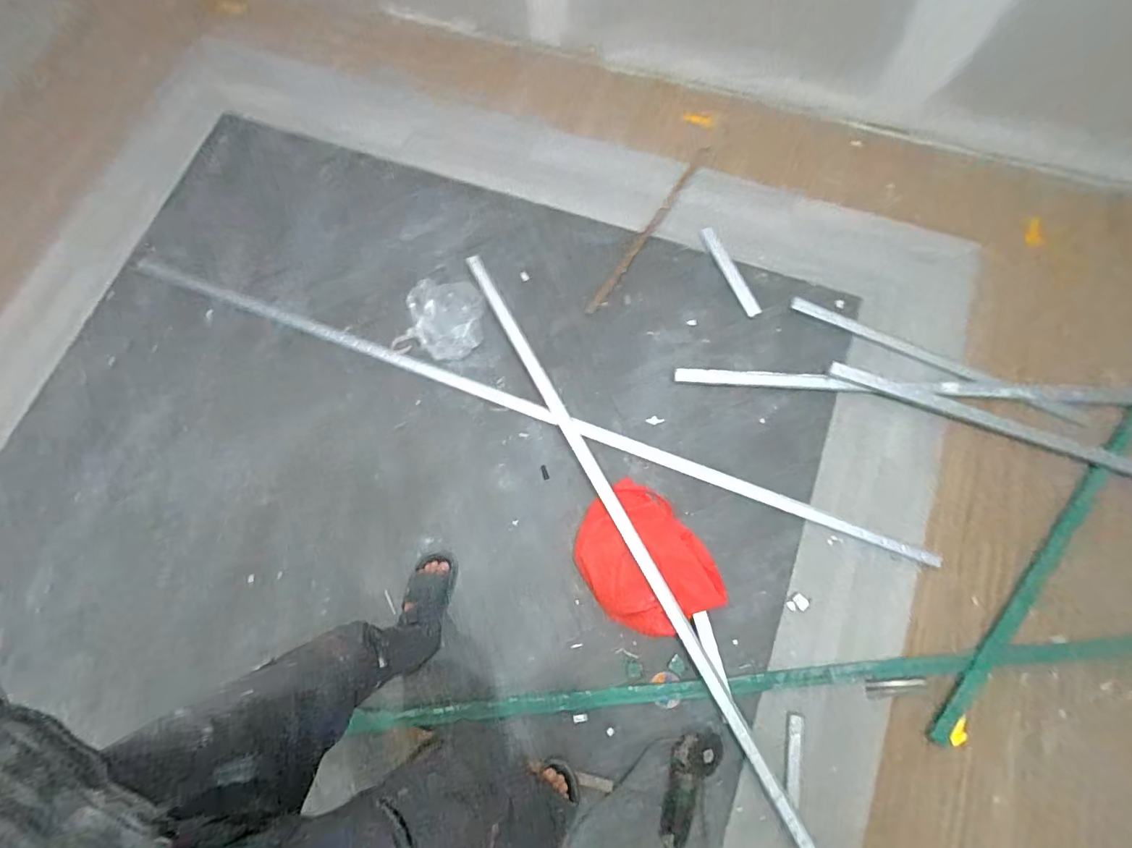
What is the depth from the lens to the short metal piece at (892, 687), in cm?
121.1
